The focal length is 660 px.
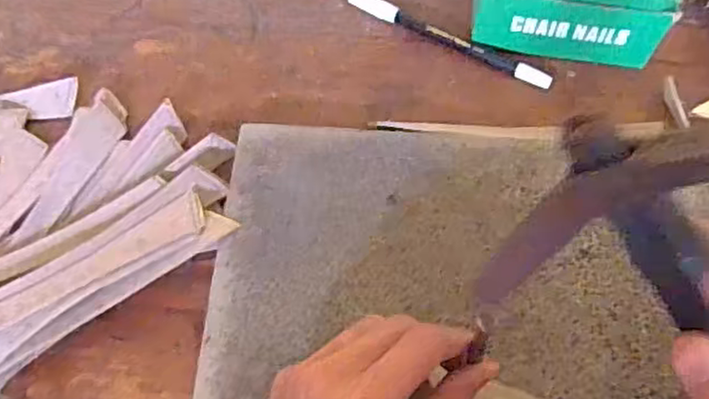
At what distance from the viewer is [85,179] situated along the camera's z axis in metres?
0.405

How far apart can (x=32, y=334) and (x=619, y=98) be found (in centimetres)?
37.9

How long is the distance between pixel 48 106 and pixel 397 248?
0.242m

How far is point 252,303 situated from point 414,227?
0.102 metres

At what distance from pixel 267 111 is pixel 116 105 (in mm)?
94

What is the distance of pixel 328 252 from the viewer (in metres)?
0.376

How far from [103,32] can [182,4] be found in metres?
0.057

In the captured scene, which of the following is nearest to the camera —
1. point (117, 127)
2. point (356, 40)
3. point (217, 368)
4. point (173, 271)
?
point (217, 368)

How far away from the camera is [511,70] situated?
449 millimetres

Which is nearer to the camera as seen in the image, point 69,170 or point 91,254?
point 91,254

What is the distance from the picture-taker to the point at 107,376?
357mm

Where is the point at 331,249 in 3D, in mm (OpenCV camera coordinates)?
(-13, 30, 378)

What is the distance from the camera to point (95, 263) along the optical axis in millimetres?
366

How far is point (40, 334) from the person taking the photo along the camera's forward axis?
347 mm

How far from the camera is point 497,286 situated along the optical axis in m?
0.367

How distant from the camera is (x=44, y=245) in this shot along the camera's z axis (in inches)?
14.94

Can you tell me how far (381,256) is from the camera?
376 mm

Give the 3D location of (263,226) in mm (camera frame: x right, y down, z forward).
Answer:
(-52, 17, 383)

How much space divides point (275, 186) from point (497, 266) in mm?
137

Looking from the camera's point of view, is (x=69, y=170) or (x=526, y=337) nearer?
(x=526, y=337)

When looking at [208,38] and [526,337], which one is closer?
[526,337]

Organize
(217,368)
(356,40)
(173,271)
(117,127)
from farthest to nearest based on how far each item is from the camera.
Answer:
(356,40), (117,127), (173,271), (217,368)

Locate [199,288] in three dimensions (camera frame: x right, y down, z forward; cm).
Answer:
(-8.7, 5.2, 37.4)
